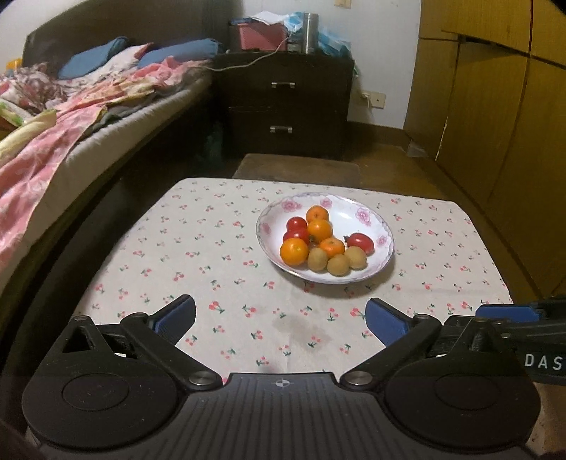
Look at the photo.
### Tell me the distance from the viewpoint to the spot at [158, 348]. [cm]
7.2 centimetres

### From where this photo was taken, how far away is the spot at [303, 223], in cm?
37.0 centimetres

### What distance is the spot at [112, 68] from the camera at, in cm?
83.1 centimetres

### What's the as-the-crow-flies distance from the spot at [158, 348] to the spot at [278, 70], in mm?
1090 millimetres

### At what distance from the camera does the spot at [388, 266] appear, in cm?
34.8 centimetres

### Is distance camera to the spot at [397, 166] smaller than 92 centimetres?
no

